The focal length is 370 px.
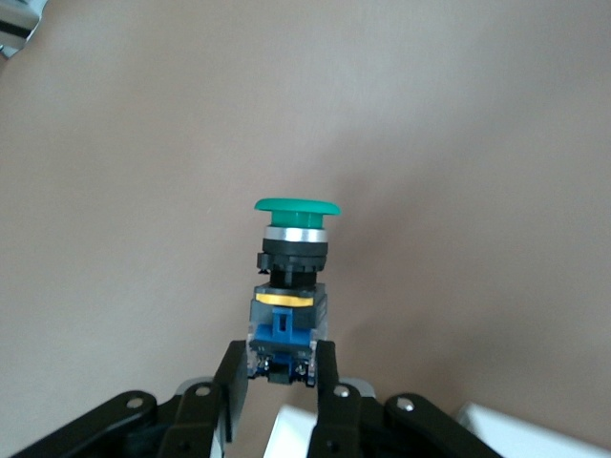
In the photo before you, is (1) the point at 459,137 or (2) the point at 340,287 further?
(2) the point at 340,287

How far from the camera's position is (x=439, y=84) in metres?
0.32

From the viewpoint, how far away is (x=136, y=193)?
1.235 ft

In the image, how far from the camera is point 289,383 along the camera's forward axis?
0.15 meters

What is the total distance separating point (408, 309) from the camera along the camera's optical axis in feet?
1.22

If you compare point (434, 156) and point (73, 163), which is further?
point (73, 163)

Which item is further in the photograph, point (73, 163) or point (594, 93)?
point (73, 163)

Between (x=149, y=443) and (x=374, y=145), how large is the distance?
29.1 cm

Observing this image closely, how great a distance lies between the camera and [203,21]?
33.0 cm

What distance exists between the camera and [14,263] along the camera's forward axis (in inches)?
16.23

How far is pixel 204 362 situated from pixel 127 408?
0.33 m

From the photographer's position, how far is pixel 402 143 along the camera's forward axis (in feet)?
1.09

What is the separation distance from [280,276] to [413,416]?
7.4 centimetres

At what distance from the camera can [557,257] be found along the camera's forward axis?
13.38 inches

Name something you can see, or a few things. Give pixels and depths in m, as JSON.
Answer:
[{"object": "button", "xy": [289, 286], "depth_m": 0.152}]

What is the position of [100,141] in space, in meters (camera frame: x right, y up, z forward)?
(-0.208, 0.089, 0.368)

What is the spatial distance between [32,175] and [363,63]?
0.35 meters

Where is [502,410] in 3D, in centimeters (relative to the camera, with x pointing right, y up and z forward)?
(20.4, -18.9, 38.4)
